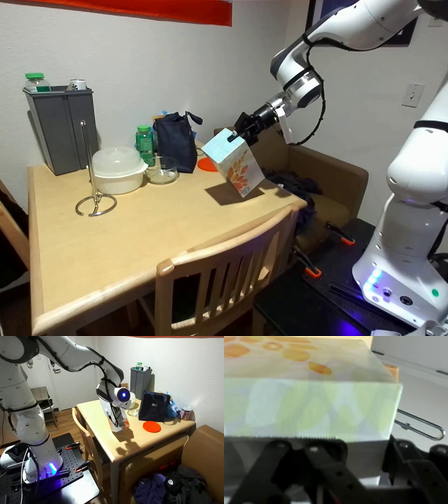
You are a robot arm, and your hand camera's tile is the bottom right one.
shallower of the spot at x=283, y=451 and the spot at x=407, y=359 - the spot at x=283, y=451
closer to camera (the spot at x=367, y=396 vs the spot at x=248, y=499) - the spot at x=248, y=499
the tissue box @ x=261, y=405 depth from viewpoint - 11.6 cm
